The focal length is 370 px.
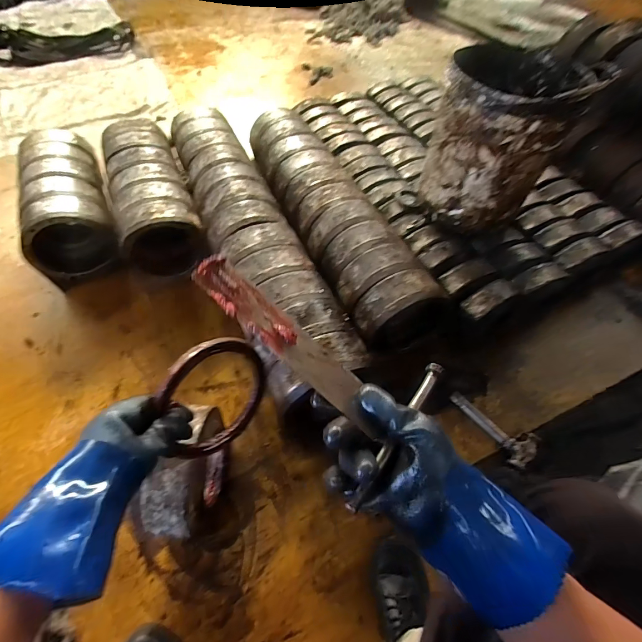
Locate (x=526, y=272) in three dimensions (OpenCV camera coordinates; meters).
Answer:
(0.503, -0.118, 0.907)

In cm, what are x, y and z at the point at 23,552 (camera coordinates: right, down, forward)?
(-21.8, 16.9, 27.0)

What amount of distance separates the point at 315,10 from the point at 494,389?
254.1 cm

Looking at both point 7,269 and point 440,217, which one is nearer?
point 440,217

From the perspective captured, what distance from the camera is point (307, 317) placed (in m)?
0.760

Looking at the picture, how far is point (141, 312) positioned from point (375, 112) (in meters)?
1.062

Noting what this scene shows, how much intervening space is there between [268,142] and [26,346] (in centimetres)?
88.7

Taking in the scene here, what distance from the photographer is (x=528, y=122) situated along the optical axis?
0.713m

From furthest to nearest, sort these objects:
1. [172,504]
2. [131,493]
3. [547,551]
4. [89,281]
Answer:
[89,281] > [172,504] > [131,493] > [547,551]

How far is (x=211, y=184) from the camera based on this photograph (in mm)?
999

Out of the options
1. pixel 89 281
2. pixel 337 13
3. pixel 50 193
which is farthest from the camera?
pixel 337 13

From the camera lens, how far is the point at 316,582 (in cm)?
69.4

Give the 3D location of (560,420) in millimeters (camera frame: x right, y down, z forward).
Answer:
(625, 261, 965)

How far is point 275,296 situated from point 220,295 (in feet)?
1.524

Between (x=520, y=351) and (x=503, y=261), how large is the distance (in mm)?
238

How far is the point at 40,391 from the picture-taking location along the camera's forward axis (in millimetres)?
887

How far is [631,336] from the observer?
101.5 centimetres

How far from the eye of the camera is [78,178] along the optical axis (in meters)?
1.021

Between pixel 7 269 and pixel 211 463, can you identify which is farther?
pixel 7 269

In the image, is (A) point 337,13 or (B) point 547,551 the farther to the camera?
(A) point 337,13

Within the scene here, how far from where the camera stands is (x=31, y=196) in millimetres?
943

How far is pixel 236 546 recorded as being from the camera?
72.5 centimetres

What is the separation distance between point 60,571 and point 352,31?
8.786 ft
